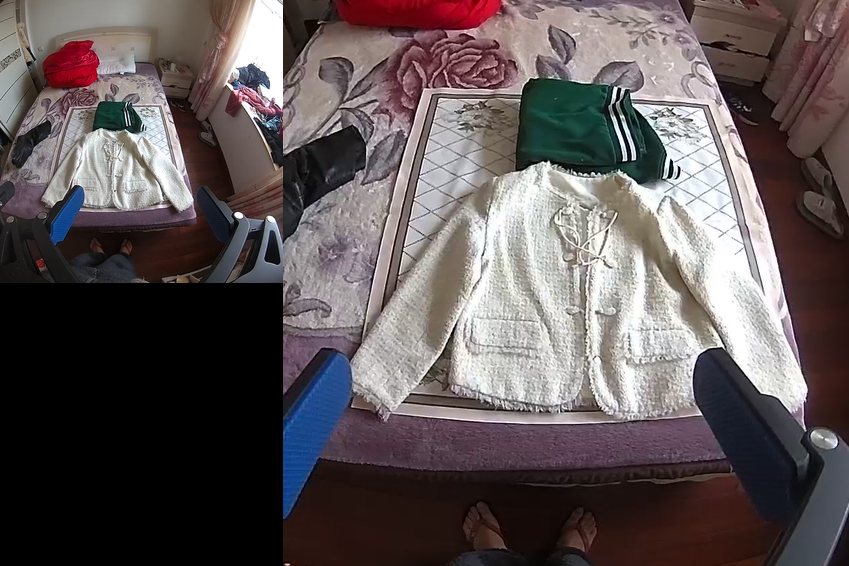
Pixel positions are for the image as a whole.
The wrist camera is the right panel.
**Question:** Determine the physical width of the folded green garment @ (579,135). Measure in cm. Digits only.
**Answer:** 34

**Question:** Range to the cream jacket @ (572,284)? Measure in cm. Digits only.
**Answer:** 82

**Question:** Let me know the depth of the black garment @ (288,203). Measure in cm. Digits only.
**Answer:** 85

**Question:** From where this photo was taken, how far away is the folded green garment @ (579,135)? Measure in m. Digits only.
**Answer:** 0.96

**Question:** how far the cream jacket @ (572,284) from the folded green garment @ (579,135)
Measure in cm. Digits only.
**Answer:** 36

